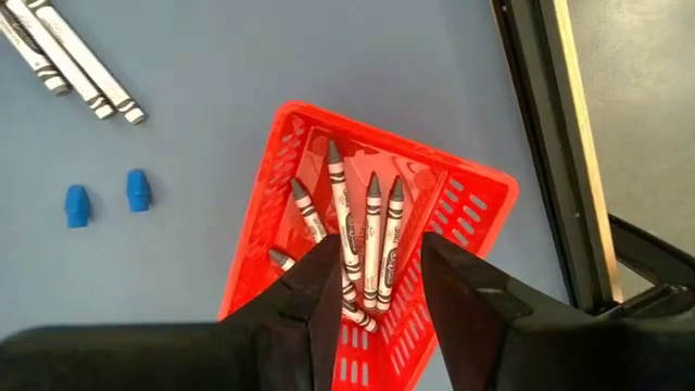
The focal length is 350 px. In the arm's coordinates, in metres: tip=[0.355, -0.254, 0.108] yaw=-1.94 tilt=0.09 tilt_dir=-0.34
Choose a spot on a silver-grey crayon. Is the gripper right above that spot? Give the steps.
Silver-grey crayon: pixel (23, 42)
Where the gripper would land: (367, 179)
Error right in the image ~ -0.177 m
Error up in the image ~ 0.073 m
Image right, in the arm's axes = (cos(yaw), sin(yaw)) = (cos(-1.94), sin(-1.94)) = (-0.361, -0.933)
Image up, in the arm's axes = (-sin(yaw), cos(yaw)) = (0.933, -0.361)
Move = error right * image right + error up * image up = -0.177 * (-0.361, -0.933) + 0.073 * (0.933, -0.361) = (0.132, 0.139) m
Target = tip + move = (0.355, -0.254) + (0.132, 0.139) = (0.487, -0.115) m
Distance to move = sqrt(0.132**2 + 0.139**2) = 0.192 m
Lined up (within 0.02 m)? 0.192 >= 0.02, so no
